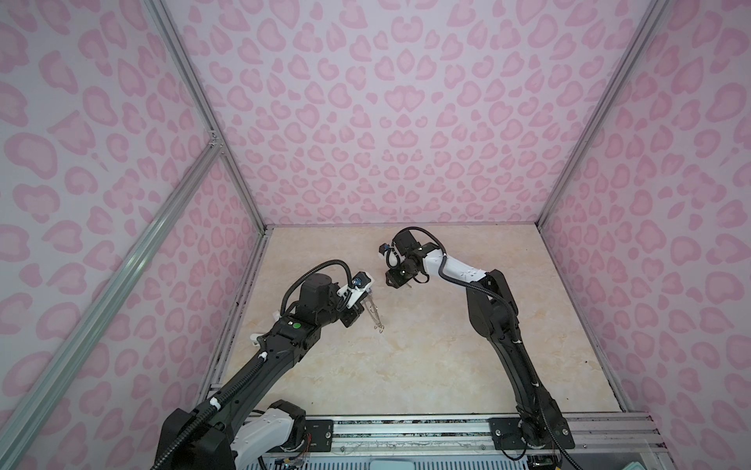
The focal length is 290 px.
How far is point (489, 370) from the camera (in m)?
0.859
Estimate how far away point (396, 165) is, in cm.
106.0
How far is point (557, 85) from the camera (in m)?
0.859
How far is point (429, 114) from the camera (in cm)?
92.8
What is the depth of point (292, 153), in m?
1.017
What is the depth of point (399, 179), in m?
1.104
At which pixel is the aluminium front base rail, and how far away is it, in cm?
(379, 435), 76.3 cm
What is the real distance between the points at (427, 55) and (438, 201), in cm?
51.6
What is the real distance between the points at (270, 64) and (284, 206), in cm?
51.9
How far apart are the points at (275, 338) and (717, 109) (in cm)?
102.0
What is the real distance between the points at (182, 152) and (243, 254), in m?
0.446
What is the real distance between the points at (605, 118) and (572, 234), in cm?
39.6
